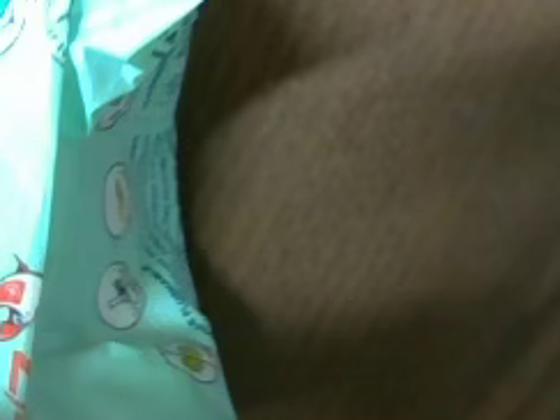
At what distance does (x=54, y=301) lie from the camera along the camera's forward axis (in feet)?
0.384

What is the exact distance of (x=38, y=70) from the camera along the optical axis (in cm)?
10.2

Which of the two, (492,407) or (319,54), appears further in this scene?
(492,407)

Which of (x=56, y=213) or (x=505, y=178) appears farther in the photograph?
(x=505, y=178)

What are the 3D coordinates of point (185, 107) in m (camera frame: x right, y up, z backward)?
(-0.020, 0.021, -0.159)

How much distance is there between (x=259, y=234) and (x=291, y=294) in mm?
17

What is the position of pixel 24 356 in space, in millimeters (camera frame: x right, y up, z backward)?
(-37, -21, -106)

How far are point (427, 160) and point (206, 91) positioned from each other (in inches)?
2.06

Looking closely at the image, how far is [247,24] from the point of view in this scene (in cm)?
15.6

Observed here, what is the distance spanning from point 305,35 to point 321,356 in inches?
2.99

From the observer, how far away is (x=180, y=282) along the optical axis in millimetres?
152

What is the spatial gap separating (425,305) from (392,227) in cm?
2.3

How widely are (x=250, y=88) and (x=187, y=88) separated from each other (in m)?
0.013

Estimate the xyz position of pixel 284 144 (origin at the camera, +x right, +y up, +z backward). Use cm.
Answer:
(0.1, 1.4, -16.5)

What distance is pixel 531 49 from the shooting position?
16.7 centimetres

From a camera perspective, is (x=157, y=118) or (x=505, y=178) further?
(x=505, y=178)

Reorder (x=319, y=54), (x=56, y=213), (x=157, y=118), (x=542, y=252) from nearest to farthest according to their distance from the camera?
(x=56, y=213)
(x=157, y=118)
(x=319, y=54)
(x=542, y=252)

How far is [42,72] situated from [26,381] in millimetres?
44

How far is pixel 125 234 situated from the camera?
134 millimetres

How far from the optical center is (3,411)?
0.108 metres

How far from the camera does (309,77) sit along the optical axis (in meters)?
0.161

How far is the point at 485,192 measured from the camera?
0.176 metres

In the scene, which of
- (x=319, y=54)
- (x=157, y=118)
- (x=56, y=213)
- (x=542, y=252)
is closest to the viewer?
(x=56, y=213)
